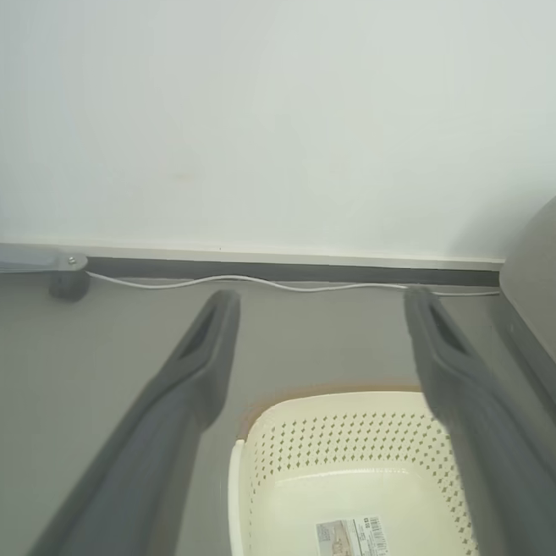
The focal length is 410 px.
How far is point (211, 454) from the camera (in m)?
0.55
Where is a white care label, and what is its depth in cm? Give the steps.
Pixel: (353, 536)
Endpoints: (317, 536), (384, 536)
Size in pixels = 384 − 317 = 67 px
Actual size ≈ 8.2 cm
Depth = focal length × actual size ÷ size in pixels = 410 × 8.2 ÷ 67 = 50.2 cm
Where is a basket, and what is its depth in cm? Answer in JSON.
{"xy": [342, 474], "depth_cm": 54.9}
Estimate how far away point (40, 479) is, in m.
0.49
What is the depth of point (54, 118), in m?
0.60
